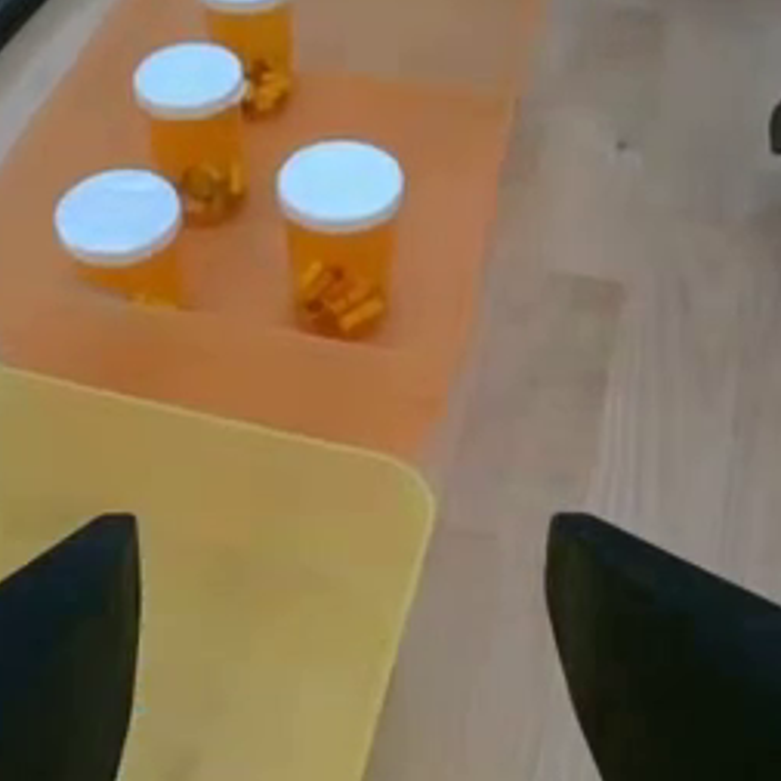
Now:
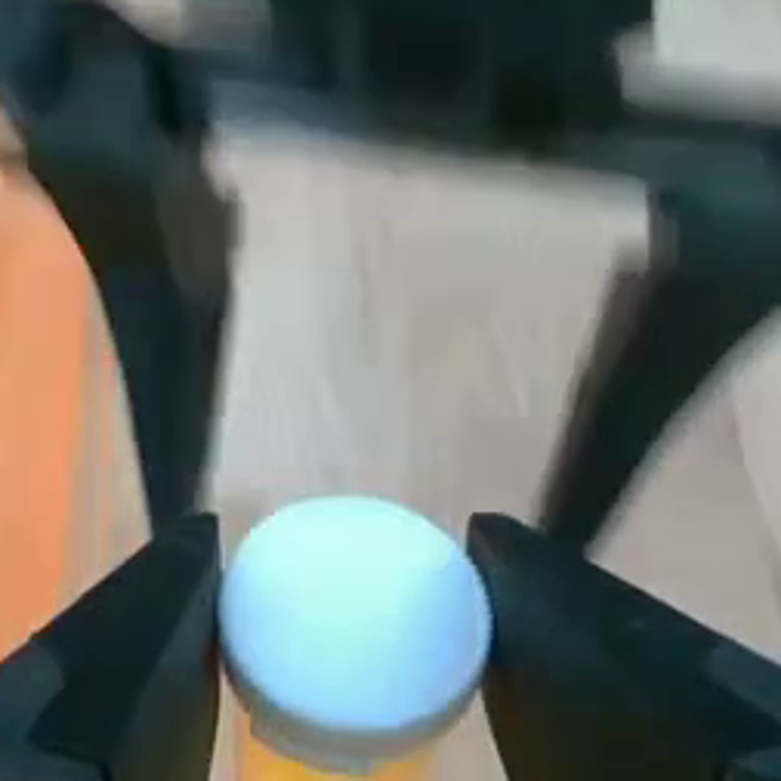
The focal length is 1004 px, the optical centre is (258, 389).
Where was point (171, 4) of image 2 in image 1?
out of view
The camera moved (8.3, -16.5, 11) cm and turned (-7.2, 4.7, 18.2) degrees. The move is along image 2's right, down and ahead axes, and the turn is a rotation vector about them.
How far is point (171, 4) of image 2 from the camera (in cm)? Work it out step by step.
Match in image 1: out of view, so can't triangulate
Estimated depth ≈ 41.2 cm
